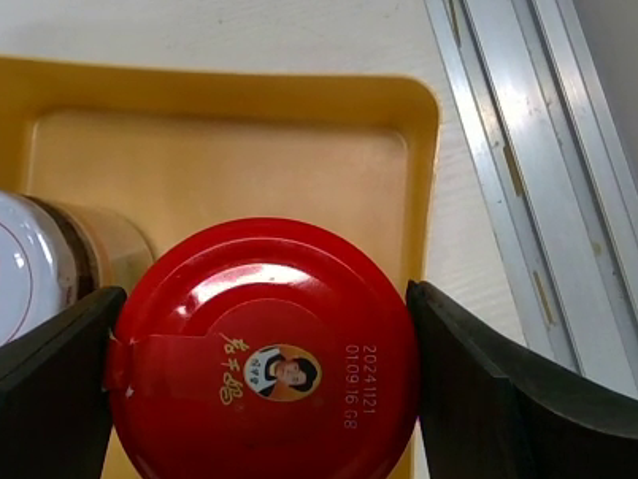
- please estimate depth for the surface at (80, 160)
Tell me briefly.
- That's 277 mm.
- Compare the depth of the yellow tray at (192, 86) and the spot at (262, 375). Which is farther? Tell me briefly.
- The farther one is the yellow tray.
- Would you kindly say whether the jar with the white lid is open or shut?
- Shut
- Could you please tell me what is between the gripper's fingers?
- A jar with a red lid
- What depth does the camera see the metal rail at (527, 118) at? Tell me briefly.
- Close to 283 mm.
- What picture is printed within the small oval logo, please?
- A person's portrait
